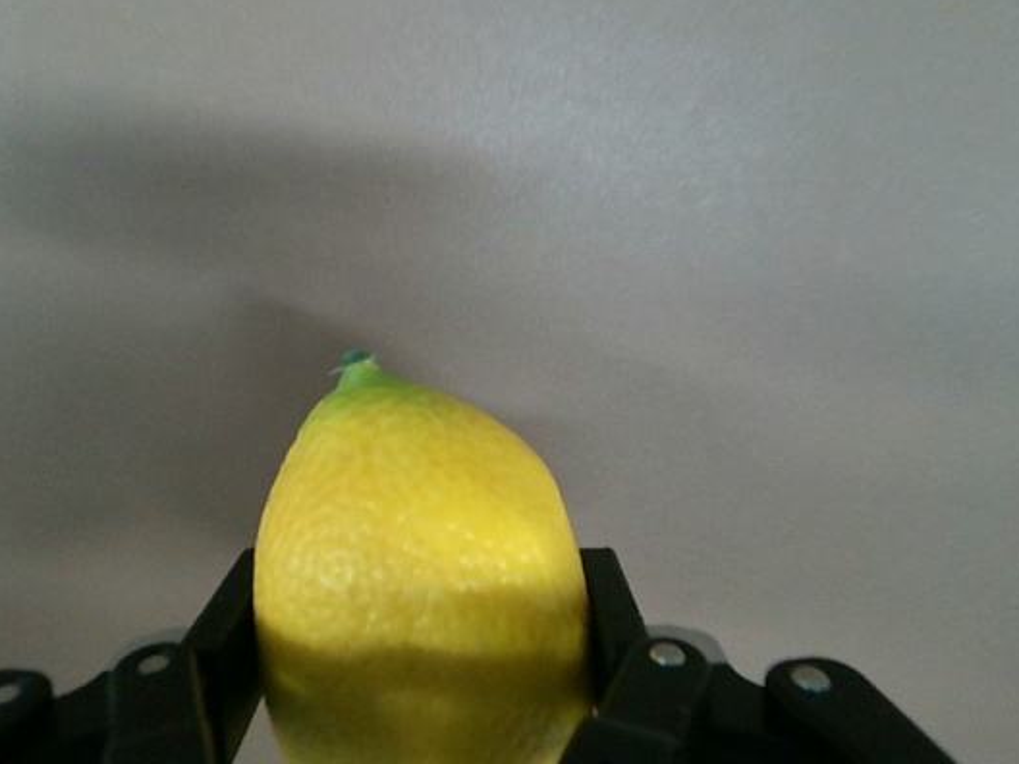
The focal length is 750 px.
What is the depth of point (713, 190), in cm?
21.8
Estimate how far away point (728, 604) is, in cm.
24.5
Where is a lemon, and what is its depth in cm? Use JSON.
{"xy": [421, 591], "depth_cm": 11.0}
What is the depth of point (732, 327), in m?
0.23
